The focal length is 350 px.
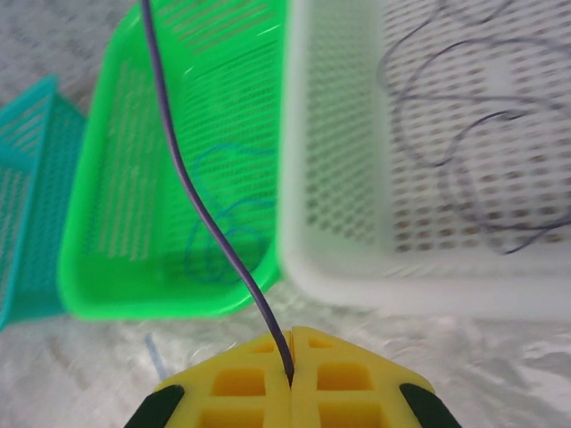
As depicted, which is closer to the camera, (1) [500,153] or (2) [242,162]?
(1) [500,153]

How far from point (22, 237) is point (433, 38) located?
1.524ft

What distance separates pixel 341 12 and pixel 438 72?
98 mm

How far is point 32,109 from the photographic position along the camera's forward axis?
1.726 ft

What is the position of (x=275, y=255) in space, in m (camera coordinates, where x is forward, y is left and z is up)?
(0.218, 0.007, -0.026)

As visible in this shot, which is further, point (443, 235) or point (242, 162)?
point (242, 162)

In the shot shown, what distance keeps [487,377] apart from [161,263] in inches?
13.08

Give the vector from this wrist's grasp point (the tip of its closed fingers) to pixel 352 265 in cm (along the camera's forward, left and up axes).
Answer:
(14.1, -4.3, 0.1)

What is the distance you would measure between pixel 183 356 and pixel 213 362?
31.7cm

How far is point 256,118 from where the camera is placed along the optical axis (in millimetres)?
393

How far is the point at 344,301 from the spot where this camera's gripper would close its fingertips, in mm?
94

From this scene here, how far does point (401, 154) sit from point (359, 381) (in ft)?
0.820

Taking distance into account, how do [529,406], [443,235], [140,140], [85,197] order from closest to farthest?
[529,406], [443,235], [85,197], [140,140]

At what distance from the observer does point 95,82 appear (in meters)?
0.657

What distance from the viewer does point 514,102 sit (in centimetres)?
25.9

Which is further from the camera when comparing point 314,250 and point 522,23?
point 522,23

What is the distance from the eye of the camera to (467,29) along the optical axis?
293 millimetres

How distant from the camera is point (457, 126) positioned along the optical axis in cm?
27.5

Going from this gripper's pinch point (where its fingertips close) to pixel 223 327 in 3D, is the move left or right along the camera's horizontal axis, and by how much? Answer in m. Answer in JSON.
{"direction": "left", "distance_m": 0.063}

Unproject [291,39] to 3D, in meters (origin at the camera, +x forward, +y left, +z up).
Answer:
(0.255, -0.003, 0.129)

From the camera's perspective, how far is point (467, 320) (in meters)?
0.240

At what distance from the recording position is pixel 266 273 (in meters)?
0.218

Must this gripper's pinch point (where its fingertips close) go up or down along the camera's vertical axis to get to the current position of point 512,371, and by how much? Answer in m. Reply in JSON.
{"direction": "down", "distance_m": 0.065}

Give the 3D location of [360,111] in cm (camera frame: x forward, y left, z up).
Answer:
(29.4, -6.3, 8.8)

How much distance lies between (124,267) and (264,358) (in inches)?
13.68

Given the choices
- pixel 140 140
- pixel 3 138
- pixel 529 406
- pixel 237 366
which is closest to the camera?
pixel 237 366

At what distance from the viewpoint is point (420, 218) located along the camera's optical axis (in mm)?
272
